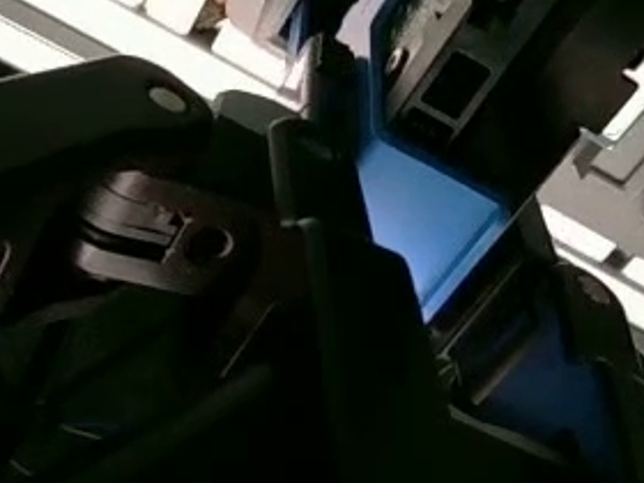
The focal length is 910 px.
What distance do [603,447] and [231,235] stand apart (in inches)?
1.84

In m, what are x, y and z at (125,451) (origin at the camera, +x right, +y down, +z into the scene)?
(-0.015, 0.016, 0.072)

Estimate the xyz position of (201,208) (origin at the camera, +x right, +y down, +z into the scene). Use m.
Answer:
(-0.014, -0.004, 0.105)

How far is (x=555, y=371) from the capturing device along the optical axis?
0.111 m

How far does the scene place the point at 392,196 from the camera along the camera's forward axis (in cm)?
12.9

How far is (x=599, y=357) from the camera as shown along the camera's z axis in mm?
108

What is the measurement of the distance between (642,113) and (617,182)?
0.97 inches

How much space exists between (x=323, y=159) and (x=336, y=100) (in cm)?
2.3

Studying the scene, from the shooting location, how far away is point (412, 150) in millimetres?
128

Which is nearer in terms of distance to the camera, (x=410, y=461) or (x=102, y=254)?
(x=410, y=461)

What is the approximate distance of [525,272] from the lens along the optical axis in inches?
5.18

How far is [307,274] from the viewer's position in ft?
0.294

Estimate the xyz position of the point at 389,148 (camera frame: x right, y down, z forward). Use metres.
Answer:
(0.009, -0.013, 0.125)

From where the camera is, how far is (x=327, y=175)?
112mm

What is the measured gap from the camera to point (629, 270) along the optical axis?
1.039 feet

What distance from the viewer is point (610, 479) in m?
0.089

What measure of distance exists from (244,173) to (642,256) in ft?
0.730
